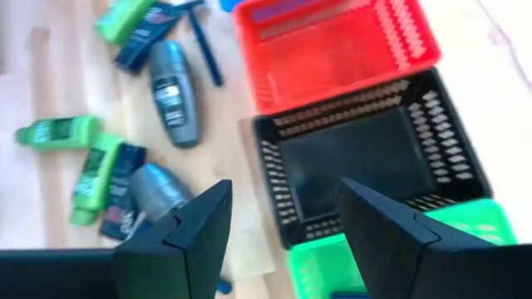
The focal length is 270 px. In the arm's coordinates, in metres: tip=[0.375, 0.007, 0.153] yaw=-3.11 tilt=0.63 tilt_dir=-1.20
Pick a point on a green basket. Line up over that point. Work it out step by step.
Green basket: pixel (322, 265)
Going straight down, the gripper lands at: (316, 206)
Gap right in the picture ≈ 0.004 m
Gap up in the picture ≈ -0.052 m
Picture right, in the arm's axes = (cos(yaw), sin(yaw)) = (cos(-3.11), sin(-3.11)) = (-1.000, -0.032)
Picture up, in the arm's axes = (-sin(yaw), cos(yaw)) = (0.032, -1.000)
Move = gap right × picture right + gap up × picture up = 0.004 × (-1.000, -0.032) + (-0.052) × (0.032, -1.000) = (-0.006, 0.052) m
Target = tip + move = (0.375, 0.007) + (-0.006, 0.052) = (0.369, 0.059) m
Distance to move = √((-0.006)² + 0.052²) = 0.052 m
Lined up already (within 0.02 m)? 0.052 ≥ 0.02, so no
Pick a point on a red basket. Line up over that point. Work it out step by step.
Red basket: pixel (327, 46)
Going straight down, the gripper lands at: (316, 206)
Gap right in the picture ≈ 0.020 m
Gap up in the picture ≈ 0.166 m
Picture right, in the arm's axes = (cos(yaw), sin(yaw)) = (cos(-3.11), sin(-3.11)) = (-1.000, -0.032)
Picture up, in the arm's axes = (-sin(yaw), cos(yaw)) = (0.032, -1.000)
Move = gap right × picture right + gap up × picture up = 0.020 × (-1.000, -0.032) + 0.166 × (0.032, -1.000) = (-0.015, -0.167) m
Target = tip + move = (0.375, 0.007) + (-0.015, -0.167) = (0.360, -0.160) m
Distance to move = √((-0.015)² + (-0.167)²) = 0.168 m
Lined up already (within 0.02 m)? 0.168 ≥ 0.02, so no
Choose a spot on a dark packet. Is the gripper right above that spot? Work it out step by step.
Dark packet: pixel (122, 207)
Going straight down, the gripper lands at: (316, 206)
Gap right in the picture ≈ -0.195 m
Gap up in the picture ≈ -0.001 m
Picture right, in the arm's axes = (cos(yaw), sin(yaw)) = (cos(-3.11), sin(-3.11)) = (-1.000, -0.032)
Picture up, in the arm's axes = (-sin(yaw), cos(yaw)) = (0.032, -1.000)
Move = gap right × picture right + gap up × picture up = -0.195 × (-1.000, -0.032) + (-0.001) × (0.032, -1.000) = (0.195, 0.007) m
Target = tip + move = (0.375, 0.007) + (0.195, 0.007) = (0.570, 0.014) m
Distance to move = √(0.195² + 0.007²) = 0.195 m
Lined up (within 0.02 m)? 0.195 ≥ 0.02, so no
